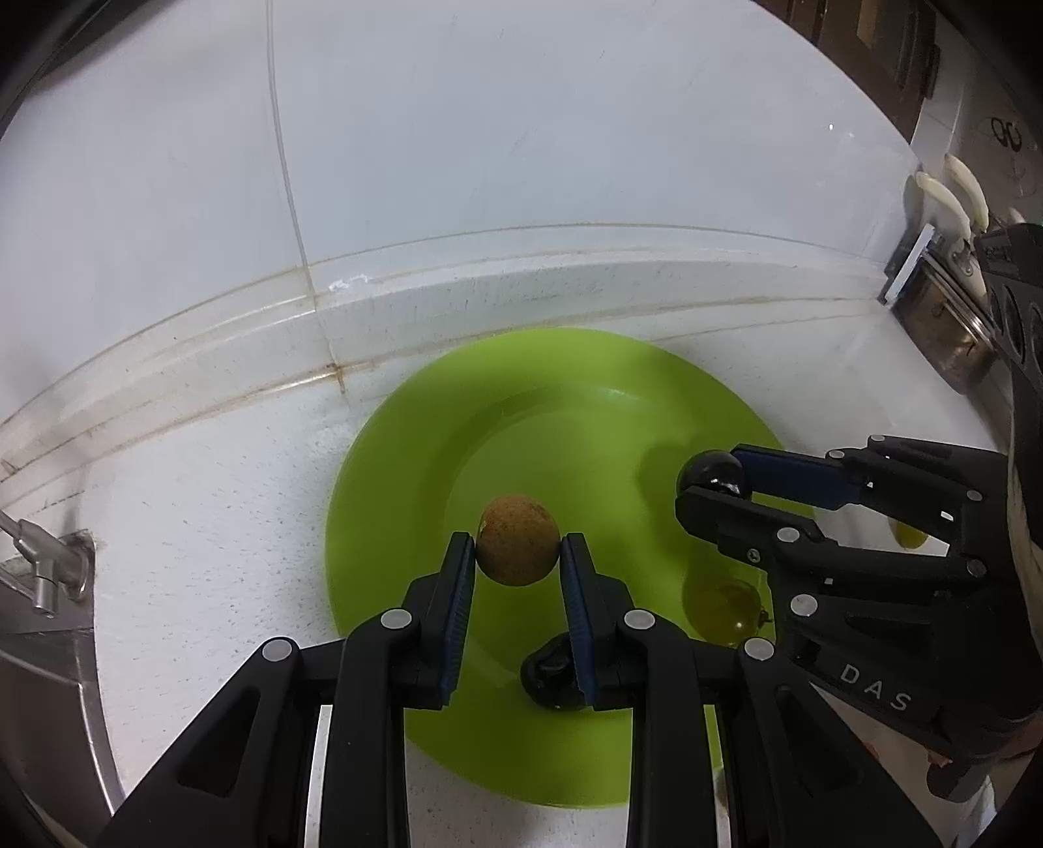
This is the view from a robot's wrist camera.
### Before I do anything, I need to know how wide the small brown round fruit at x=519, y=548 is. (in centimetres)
2.5

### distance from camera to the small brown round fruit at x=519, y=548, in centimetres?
11.3

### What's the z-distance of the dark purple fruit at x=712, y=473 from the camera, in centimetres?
13.2

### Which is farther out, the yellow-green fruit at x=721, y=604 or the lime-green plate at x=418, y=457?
lime-green plate

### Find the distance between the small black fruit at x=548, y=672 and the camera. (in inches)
4.3

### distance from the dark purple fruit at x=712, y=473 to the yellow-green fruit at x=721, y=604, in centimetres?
4.9

